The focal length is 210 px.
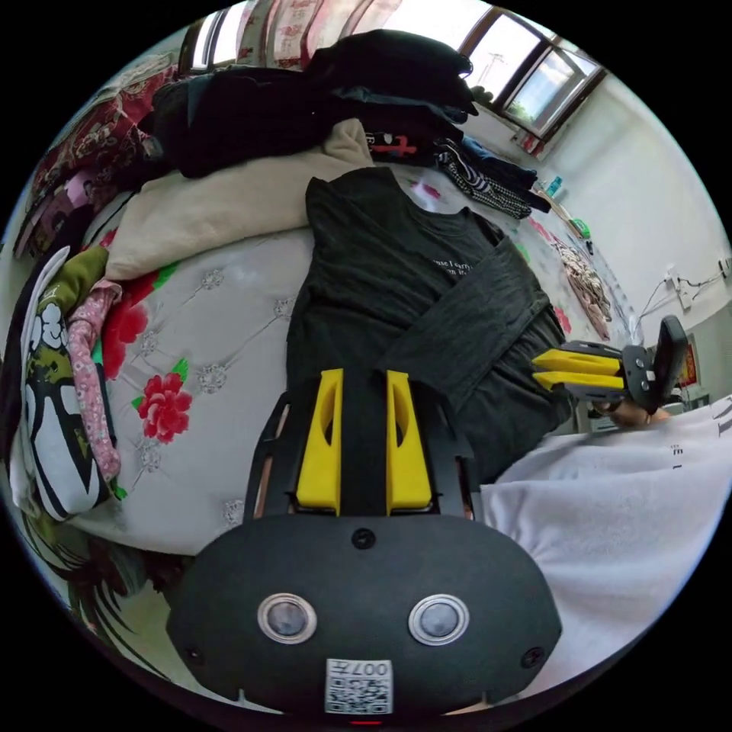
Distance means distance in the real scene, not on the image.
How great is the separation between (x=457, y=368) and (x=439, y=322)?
0.235 ft

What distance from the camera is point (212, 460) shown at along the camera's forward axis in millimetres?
186

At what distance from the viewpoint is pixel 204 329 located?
0.226m

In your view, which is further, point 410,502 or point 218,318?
point 218,318

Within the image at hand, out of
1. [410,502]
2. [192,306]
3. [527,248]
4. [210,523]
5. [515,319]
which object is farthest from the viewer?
[527,248]

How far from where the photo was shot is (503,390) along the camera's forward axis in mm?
293

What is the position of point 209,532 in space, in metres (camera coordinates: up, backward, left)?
(-0.181, -0.158, 0.180)

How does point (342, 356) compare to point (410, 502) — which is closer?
point (410, 502)

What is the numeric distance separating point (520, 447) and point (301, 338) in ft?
1.223

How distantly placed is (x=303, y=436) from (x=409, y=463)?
0.138ft

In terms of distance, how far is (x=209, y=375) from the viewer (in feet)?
0.700

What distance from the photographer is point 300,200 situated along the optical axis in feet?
0.933

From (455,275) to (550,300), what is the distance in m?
0.355

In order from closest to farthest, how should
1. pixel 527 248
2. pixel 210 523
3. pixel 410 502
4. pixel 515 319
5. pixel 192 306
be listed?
pixel 410 502 → pixel 210 523 → pixel 192 306 → pixel 515 319 → pixel 527 248

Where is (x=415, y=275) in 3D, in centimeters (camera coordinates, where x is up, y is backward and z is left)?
(15.3, -31.7, -7.5)

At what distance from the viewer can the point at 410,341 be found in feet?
0.921

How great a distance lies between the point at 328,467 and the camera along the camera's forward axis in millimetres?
70

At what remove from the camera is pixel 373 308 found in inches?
10.92

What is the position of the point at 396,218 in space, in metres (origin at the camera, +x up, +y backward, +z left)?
(0.278, -0.330, -0.050)

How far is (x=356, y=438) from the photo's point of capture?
0.232 metres

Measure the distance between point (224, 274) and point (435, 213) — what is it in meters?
0.455

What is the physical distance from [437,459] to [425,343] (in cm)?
22.9

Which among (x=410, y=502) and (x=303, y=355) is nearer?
(x=410, y=502)
